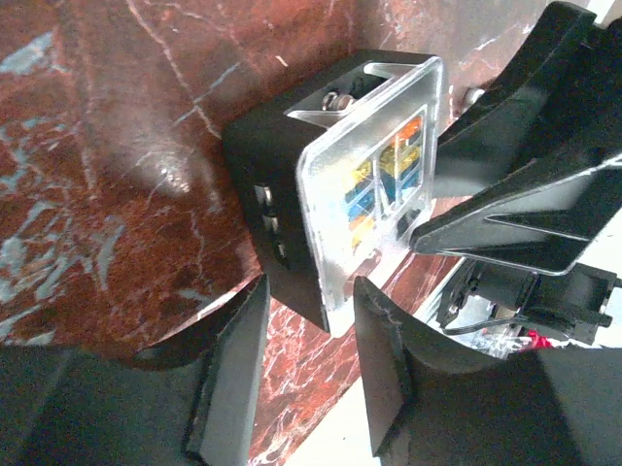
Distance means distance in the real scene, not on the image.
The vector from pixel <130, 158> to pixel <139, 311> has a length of 4.9cm.
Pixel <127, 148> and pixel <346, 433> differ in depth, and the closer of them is pixel <127, 148>.
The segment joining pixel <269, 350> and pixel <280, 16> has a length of 14.5cm.
